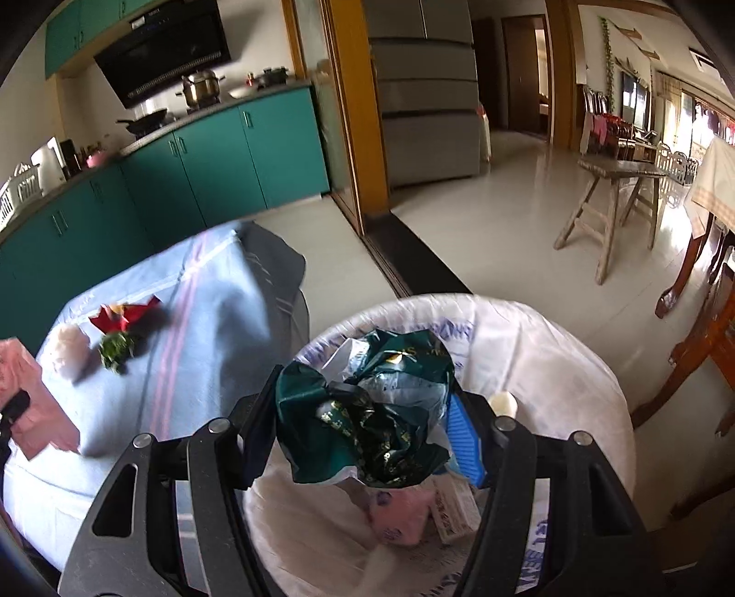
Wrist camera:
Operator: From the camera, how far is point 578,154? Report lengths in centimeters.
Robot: It's 245.3 cm away.
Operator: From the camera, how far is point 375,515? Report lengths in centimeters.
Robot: It's 21.1 cm away.
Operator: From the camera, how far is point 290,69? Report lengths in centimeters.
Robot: It's 148.2 cm away.
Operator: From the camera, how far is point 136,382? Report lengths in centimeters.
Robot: It's 19.9 cm away.
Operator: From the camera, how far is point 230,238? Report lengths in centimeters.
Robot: It's 31.6 cm away.
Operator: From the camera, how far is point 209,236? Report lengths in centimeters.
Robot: It's 36.6 cm away.
